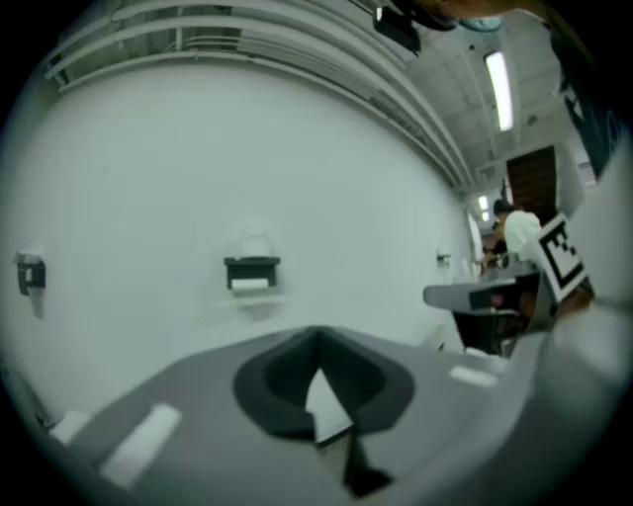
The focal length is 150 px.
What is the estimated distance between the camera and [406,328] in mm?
880

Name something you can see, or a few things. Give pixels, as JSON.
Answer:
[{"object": "strip light", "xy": [498, 89]}]

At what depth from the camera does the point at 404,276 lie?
3.066ft

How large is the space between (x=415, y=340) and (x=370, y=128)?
184.6cm

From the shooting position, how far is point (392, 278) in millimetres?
862

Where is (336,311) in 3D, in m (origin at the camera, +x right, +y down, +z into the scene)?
(0.081, 0.266, 0.634)

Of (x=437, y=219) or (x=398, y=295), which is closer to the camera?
(x=398, y=295)

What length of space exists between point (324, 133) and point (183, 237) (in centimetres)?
93.5

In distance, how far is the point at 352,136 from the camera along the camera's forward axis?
3.037ft

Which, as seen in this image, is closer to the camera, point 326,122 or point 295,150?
point 295,150

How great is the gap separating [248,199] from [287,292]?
0.388 m

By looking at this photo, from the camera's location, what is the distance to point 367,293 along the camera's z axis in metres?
0.739

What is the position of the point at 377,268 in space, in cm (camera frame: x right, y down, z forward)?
(33.1, 9.1, 80.4)

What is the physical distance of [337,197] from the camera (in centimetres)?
74.1

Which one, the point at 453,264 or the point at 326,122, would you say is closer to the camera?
the point at 326,122

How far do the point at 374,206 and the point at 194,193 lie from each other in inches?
36.41

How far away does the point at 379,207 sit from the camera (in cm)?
90.9

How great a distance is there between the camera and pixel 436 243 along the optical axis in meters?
1.362
